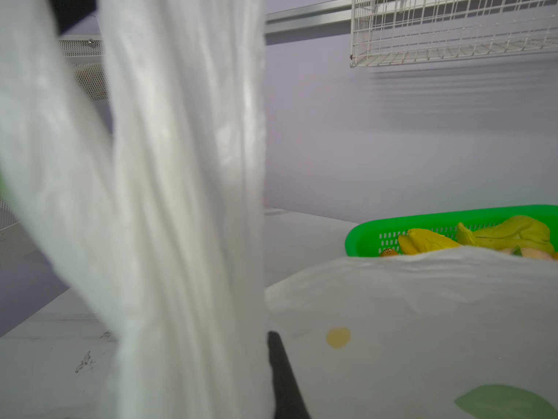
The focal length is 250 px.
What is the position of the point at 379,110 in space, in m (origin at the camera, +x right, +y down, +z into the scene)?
(0.190, -0.177, 0.485)

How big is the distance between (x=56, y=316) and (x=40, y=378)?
11.4cm

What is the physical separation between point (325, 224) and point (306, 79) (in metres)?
0.298

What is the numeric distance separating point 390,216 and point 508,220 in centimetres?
19.8

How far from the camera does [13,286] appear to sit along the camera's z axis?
41.1 cm

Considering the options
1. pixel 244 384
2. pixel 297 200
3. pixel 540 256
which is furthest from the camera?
pixel 297 200

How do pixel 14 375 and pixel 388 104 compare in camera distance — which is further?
pixel 388 104

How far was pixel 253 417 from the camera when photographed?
0.061m

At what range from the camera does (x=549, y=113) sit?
15.74 inches

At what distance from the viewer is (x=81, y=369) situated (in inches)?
12.87

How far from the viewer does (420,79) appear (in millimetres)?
439

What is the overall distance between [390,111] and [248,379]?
51.0cm

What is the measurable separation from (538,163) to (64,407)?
757 mm

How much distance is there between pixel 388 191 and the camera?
0.545 m

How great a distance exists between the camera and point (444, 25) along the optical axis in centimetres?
38.8

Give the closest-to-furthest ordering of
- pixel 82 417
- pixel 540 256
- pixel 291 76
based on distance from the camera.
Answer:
pixel 82 417, pixel 540 256, pixel 291 76

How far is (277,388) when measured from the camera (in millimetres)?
67

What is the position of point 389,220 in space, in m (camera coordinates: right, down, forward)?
(0.174, 0.016, 0.408)

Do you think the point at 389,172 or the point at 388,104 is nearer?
the point at 388,104

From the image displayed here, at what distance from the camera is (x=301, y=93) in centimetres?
52.6

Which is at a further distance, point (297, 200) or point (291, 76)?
point (297, 200)

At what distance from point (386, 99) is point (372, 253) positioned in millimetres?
270

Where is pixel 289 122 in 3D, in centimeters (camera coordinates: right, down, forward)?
(2.1, -18.7, 56.5)
